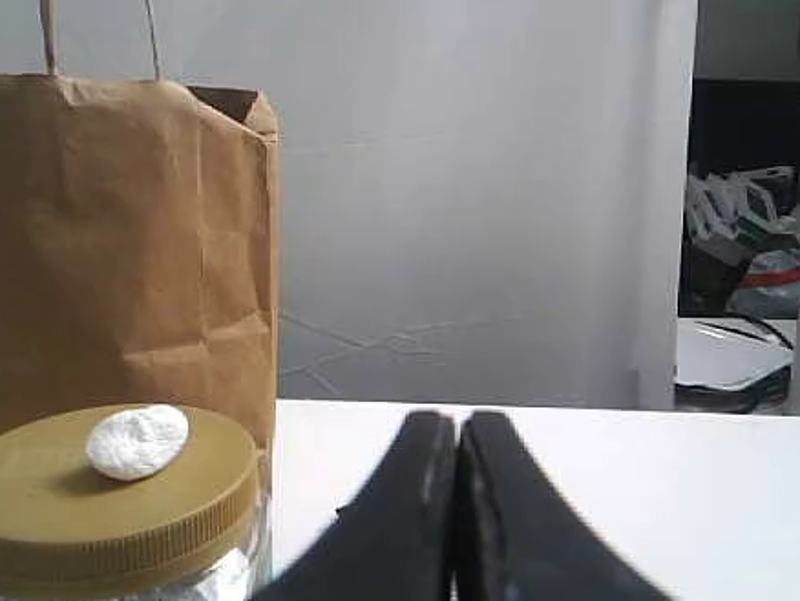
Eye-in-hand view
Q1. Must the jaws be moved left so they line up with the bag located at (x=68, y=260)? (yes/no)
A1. yes

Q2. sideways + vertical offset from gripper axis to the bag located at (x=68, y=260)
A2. Shift 174 mm to the left and 70 mm down.

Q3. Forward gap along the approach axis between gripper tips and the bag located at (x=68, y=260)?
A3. 300 mm or so.

